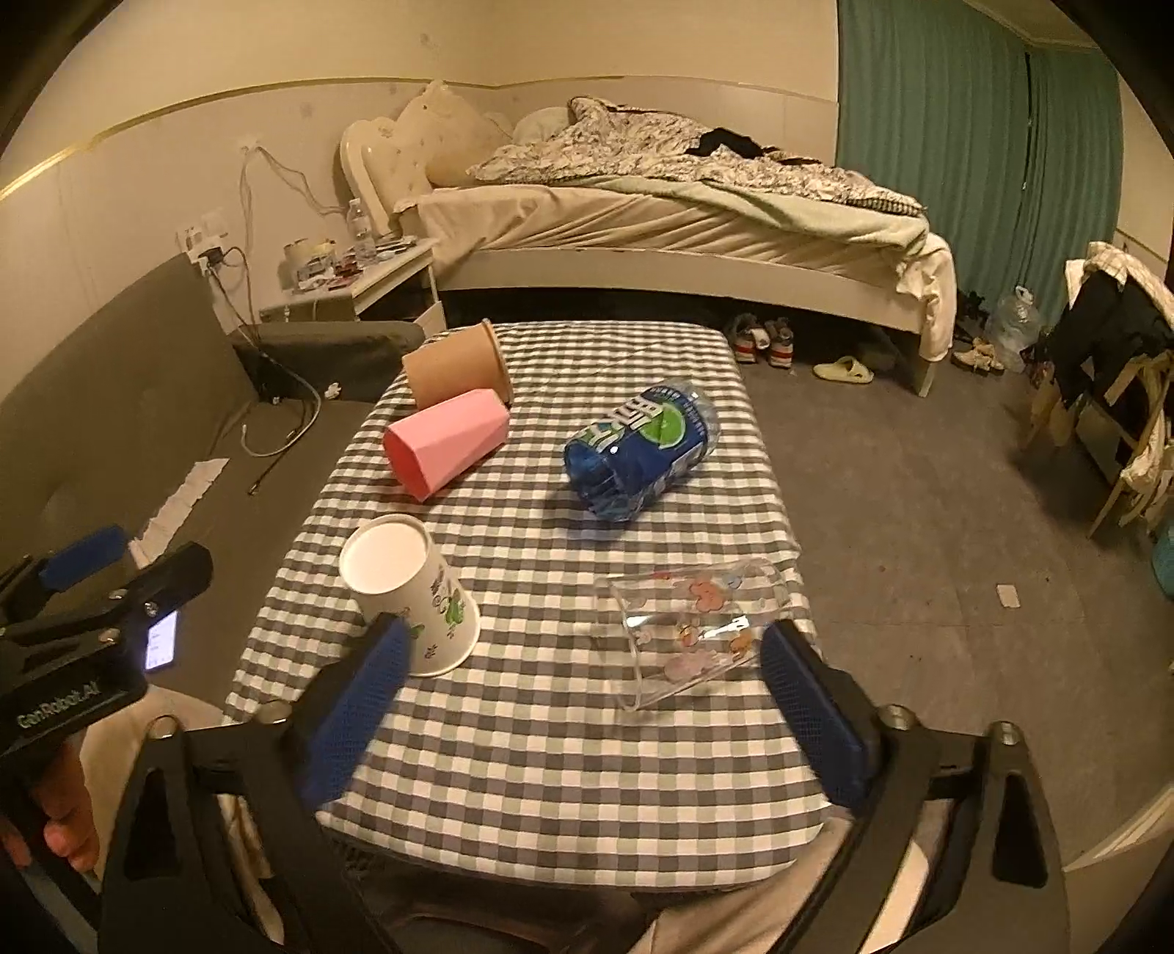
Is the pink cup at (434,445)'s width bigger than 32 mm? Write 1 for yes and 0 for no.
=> 1
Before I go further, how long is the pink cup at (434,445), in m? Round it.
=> 0.11
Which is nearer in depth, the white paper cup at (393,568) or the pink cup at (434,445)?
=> white paper cup
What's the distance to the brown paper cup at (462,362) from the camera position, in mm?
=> 377
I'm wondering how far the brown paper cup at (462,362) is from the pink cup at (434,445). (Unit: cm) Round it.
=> 10
